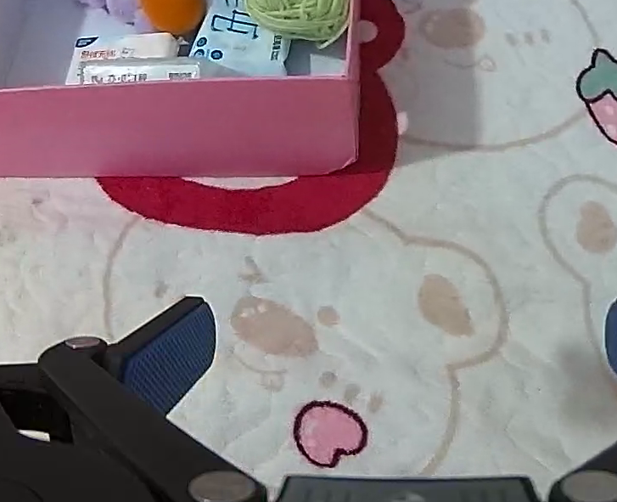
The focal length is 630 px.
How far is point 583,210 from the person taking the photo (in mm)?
366

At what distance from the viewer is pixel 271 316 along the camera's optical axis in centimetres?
36.2

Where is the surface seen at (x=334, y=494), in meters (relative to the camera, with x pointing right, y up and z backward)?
(0.002, -0.027, -0.065)

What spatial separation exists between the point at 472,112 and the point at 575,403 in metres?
0.198

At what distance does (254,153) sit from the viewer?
0.370 metres

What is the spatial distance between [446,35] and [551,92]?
0.085m

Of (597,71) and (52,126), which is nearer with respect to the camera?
(52,126)

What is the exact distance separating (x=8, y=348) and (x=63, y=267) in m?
0.065

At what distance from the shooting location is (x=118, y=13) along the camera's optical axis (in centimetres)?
43.7

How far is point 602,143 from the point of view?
0.380 m

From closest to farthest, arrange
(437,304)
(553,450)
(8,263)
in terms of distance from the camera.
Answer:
(553,450) → (437,304) → (8,263)

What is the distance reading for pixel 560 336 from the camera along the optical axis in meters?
0.340

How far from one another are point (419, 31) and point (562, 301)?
214mm

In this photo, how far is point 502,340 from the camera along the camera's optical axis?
0.343 meters

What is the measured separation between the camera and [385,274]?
1.195ft

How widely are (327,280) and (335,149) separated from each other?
7.6cm

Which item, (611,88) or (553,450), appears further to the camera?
(611,88)

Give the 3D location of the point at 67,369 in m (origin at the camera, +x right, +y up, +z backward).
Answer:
(-0.038, -0.019, -0.094)

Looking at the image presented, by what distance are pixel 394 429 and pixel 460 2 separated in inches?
11.87

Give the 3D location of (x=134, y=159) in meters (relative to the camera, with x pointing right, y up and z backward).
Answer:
(-0.110, 0.054, -0.383)

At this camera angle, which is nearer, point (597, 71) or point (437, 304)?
point (437, 304)

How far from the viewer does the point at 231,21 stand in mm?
415

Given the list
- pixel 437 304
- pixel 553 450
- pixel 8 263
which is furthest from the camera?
pixel 8 263
